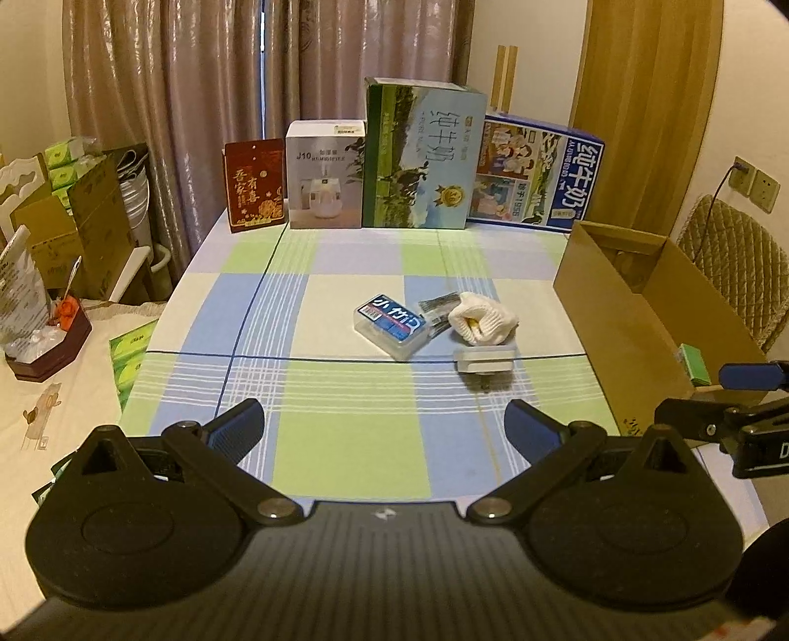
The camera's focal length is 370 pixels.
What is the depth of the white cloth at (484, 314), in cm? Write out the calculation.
Actual span ≈ 6.2 cm
Edge pixels: (465, 340), (495, 300)
Apparent span = √((495 − 465)² + (340 − 300)²) = 50 px
Distance from the camera = focal length × actual span ÷ apparent span = 370 × 6.2 ÷ 50 = 45.9 cm
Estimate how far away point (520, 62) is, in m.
0.834
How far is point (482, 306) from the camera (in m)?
0.437
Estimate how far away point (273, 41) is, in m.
1.072
